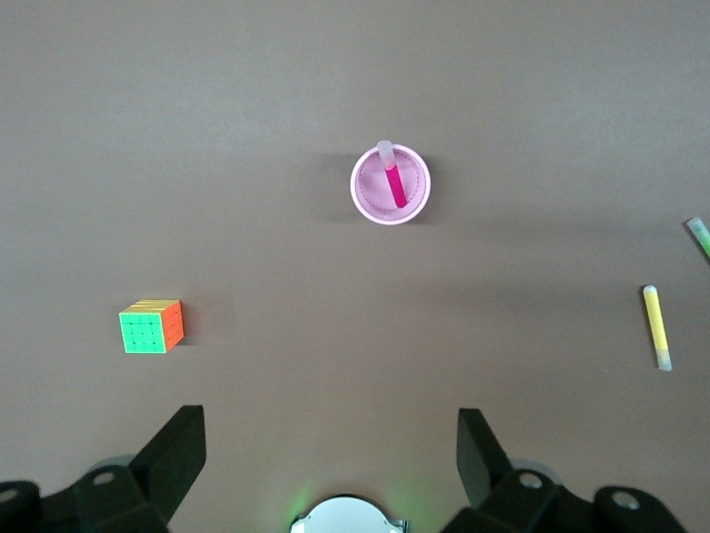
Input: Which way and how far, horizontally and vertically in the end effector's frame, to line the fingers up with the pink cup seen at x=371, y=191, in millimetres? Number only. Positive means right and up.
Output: 27, 132
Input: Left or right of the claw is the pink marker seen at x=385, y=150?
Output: right
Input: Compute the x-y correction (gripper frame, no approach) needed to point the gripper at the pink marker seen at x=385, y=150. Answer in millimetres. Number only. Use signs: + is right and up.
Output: 39, 166
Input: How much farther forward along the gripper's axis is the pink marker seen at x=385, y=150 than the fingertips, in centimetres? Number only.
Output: 31.7
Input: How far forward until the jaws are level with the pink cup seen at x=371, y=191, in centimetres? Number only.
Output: 42.4
